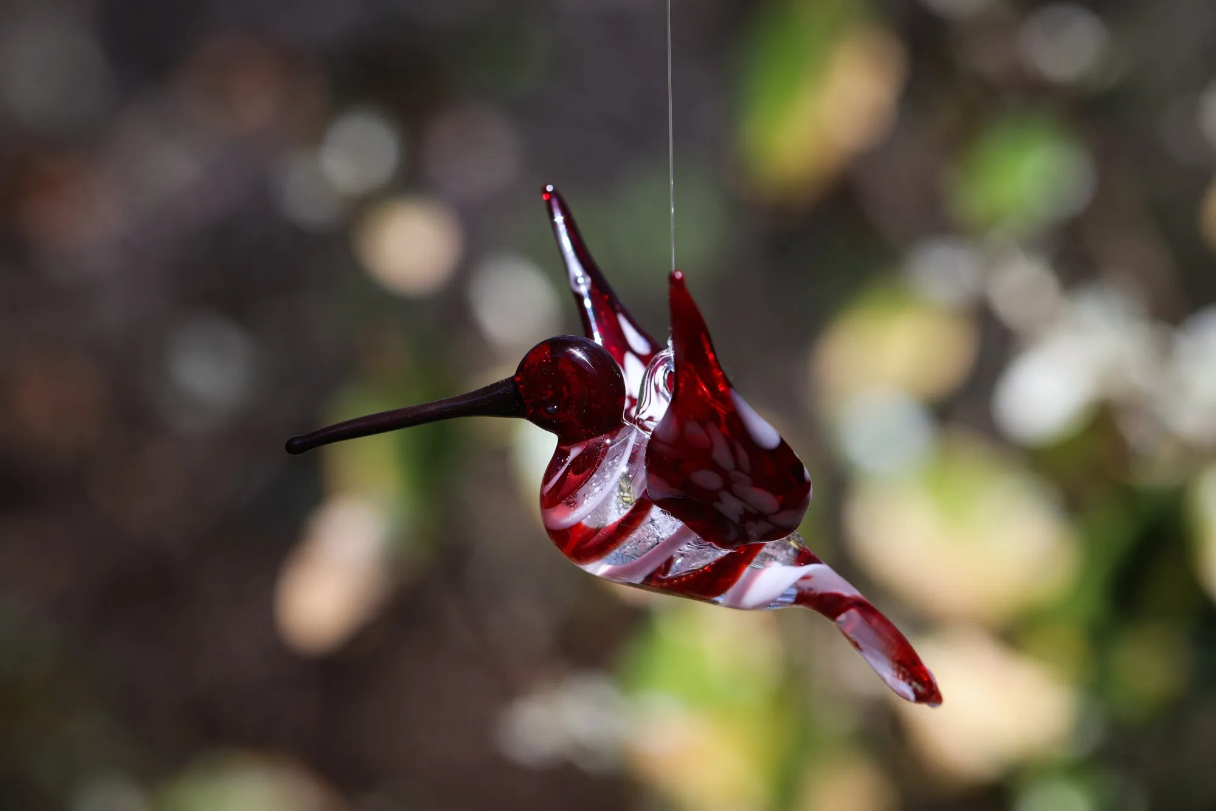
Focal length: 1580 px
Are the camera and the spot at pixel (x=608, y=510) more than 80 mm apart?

yes

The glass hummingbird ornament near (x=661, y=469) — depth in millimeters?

around 158 mm

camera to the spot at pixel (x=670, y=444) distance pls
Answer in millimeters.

around 156 mm

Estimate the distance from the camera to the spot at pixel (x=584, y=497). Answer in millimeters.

around 171 mm

